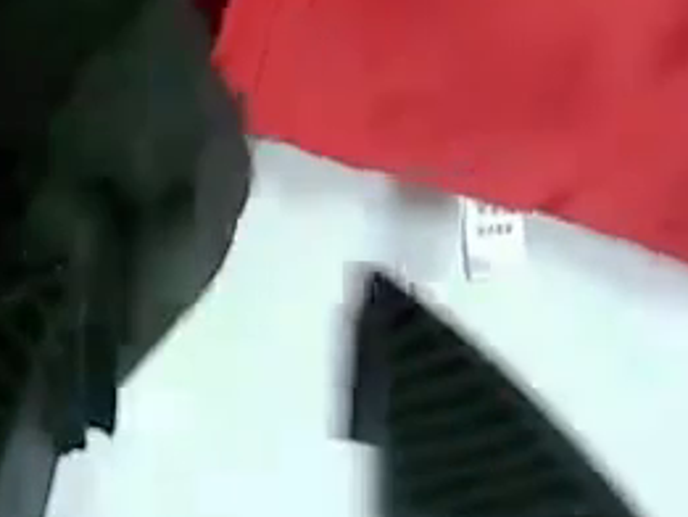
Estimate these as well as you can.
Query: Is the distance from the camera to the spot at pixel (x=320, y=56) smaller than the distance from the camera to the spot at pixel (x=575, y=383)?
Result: yes
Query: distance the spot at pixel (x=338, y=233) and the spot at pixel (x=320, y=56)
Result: 0.046 metres
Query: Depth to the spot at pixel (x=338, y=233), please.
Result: 0.250 metres
